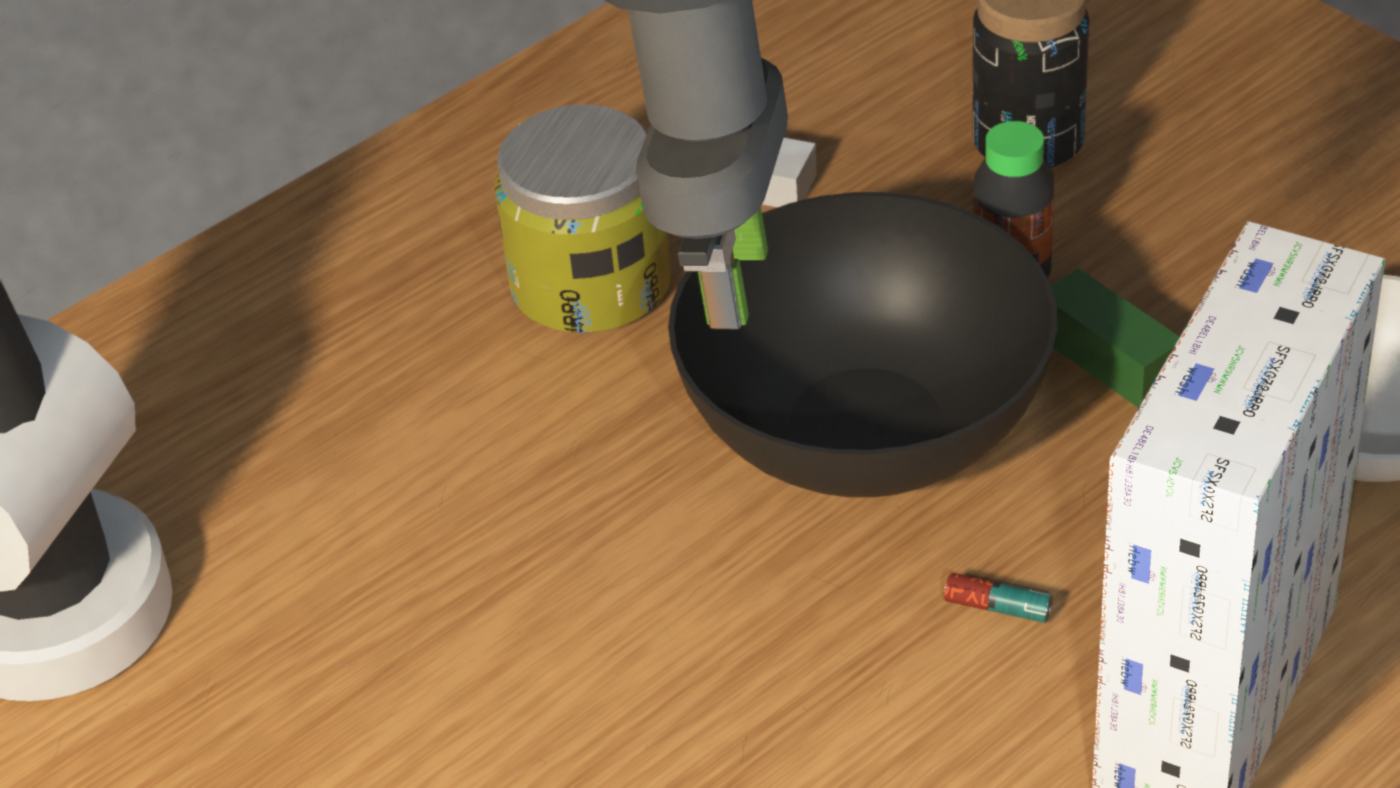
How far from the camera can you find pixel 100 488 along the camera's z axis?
1409mm

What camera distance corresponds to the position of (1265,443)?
42.13 inches

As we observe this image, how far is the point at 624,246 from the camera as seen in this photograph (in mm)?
1429

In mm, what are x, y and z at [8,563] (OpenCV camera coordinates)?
(-314, 77, 1240)

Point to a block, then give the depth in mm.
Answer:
[1109, 336], 1397 mm

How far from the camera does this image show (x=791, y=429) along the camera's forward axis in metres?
1.401

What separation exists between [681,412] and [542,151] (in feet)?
0.511

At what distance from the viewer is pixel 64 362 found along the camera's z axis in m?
1.257

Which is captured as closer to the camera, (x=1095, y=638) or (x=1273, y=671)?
(x=1273, y=671)

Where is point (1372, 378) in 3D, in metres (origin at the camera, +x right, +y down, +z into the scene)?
(0.345, -0.008, 1.399)

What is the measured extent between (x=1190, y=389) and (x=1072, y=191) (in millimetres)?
449

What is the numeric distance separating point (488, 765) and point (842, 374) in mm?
301

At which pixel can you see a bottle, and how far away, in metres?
(1018,188), 1.427 metres

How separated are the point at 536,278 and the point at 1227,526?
1.617 feet

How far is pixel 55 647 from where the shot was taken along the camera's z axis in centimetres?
128.5

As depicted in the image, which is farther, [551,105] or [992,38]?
[551,105]

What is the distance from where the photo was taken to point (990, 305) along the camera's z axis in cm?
140.8

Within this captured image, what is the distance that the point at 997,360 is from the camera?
1.398 m

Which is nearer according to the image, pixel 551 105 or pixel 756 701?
pixel 756 701
